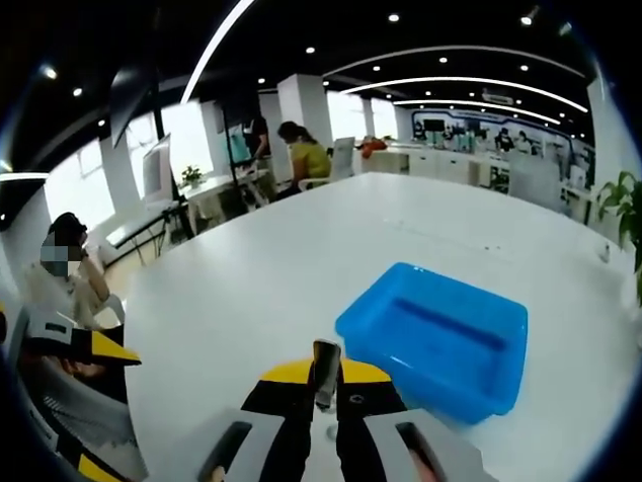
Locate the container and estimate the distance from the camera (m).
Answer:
(443, 336), 0.188 m

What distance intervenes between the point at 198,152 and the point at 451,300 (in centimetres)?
441.4

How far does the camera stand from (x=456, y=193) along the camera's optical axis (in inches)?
25.25

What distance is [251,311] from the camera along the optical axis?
0.272 m

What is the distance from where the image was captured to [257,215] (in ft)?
2.155

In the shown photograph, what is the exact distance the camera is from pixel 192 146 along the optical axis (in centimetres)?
327.6

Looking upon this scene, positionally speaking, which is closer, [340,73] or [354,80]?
[340,73]

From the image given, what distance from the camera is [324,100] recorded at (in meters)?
3.492

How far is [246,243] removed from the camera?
0.476m

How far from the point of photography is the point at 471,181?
2.065 m

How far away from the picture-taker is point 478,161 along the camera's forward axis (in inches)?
75.07

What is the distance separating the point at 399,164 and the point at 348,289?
2862 millimetres

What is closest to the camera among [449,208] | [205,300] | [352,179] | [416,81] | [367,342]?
[367,342]

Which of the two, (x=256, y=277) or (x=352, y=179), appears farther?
(x=352, y=179)

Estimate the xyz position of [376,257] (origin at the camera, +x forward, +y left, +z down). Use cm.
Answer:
(35.2, -9.3, 2.8)

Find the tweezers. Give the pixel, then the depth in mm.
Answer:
(325, 370), 88 mm

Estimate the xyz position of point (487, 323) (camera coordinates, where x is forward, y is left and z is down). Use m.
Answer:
(0.167, -0.181, 0.086)

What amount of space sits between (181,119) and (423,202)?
438.2cm

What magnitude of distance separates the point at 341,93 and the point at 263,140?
3259mm
